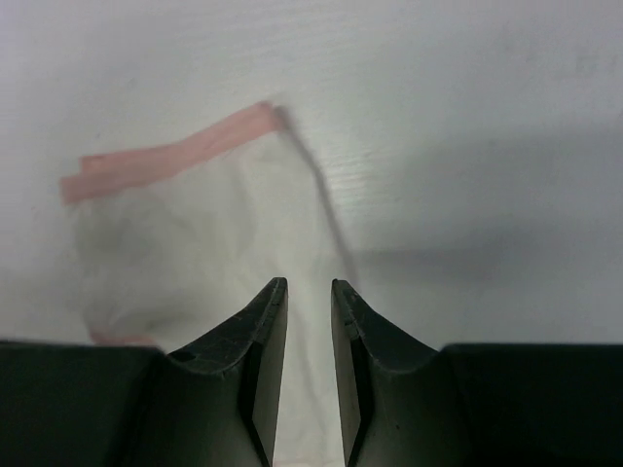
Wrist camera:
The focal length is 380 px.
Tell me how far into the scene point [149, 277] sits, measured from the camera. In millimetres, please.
roughly 235mm
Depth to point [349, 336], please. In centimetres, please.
roughly 8.8cm
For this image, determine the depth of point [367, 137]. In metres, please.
roughly 0.195m
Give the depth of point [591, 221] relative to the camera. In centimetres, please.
roughly 17.6cm
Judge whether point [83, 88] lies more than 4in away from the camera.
yes
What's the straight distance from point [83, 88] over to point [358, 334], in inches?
roughly 9.2in
